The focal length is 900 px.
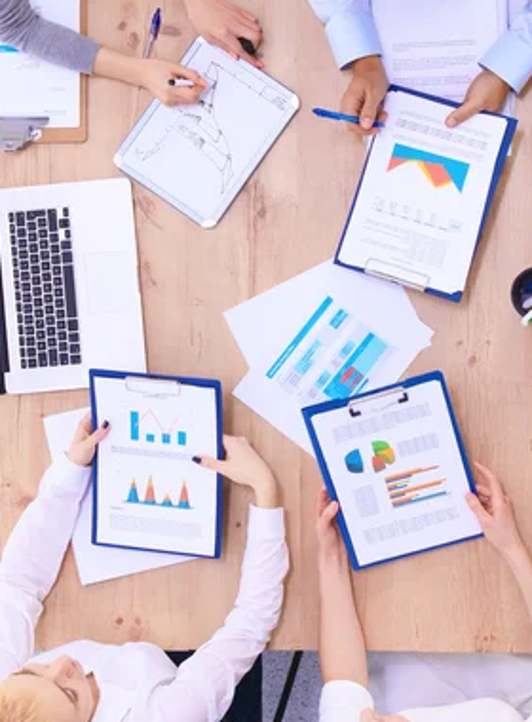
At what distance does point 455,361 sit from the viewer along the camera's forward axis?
1.29 meters

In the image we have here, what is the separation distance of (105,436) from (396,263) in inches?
19.4

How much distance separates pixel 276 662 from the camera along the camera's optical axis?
1981 millimetres

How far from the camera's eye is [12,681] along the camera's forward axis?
1261 mm

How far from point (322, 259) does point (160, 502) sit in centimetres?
43

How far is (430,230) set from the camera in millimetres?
1259

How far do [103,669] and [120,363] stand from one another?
44 centimetres

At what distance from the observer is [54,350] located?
53.1 inches

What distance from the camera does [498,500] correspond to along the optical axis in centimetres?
127

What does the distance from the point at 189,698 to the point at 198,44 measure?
938 mm

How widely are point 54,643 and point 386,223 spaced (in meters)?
0.79

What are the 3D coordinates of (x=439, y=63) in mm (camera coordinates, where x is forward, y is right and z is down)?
(1263, 251, -429)

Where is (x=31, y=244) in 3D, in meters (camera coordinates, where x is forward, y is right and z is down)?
(1.34, -0.35, -0.17)

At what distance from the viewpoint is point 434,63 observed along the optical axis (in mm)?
1263

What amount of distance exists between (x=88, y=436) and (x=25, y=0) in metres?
0.64

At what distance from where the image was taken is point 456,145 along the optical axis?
4.09ft

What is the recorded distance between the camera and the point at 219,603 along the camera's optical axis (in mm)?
1348

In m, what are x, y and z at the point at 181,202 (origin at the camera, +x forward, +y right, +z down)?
(1.32, -0.12, -0.23)
